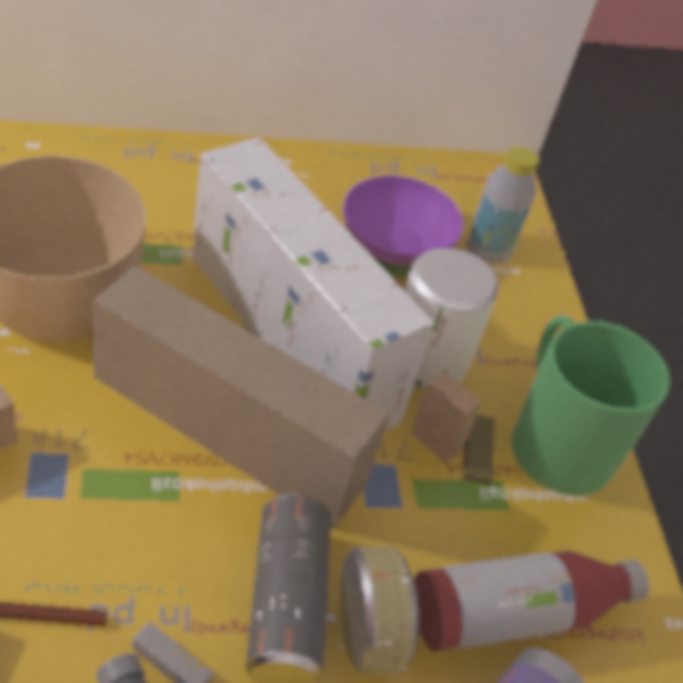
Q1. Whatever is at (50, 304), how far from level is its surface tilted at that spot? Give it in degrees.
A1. 85

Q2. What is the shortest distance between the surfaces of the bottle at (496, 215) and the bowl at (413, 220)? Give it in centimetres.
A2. 1.5

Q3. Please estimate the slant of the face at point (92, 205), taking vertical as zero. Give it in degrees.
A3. 9

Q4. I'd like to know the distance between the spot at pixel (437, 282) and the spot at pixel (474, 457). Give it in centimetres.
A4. 14.9

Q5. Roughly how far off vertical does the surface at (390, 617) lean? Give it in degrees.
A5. 55

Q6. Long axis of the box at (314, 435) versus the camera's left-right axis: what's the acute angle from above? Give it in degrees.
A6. 31

